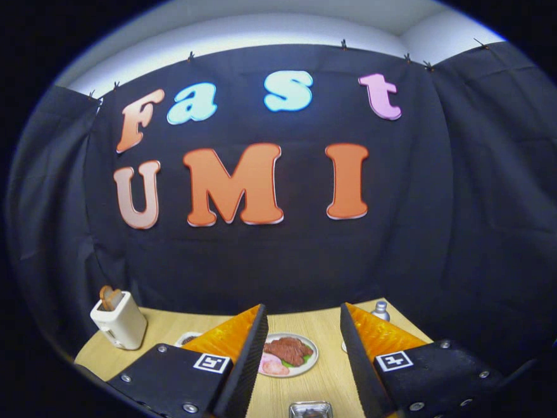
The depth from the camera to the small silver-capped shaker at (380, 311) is 38.7 cm.
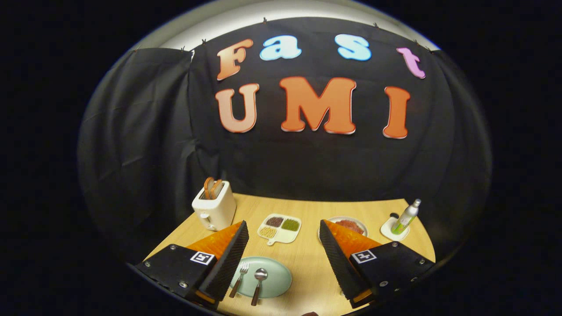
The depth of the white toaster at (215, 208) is 45.3 cm.
